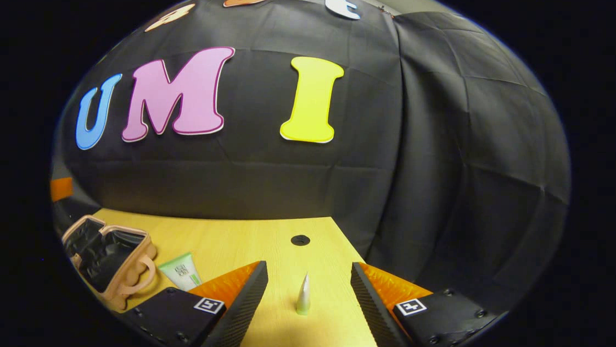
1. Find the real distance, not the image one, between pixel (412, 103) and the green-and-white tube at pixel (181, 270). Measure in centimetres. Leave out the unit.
83.5
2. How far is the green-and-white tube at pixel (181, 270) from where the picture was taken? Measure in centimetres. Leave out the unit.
15.9
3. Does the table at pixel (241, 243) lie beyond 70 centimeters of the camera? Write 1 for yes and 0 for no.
0
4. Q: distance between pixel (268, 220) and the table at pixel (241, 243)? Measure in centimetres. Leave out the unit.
15.5
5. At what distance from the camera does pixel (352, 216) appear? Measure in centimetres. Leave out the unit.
64.6
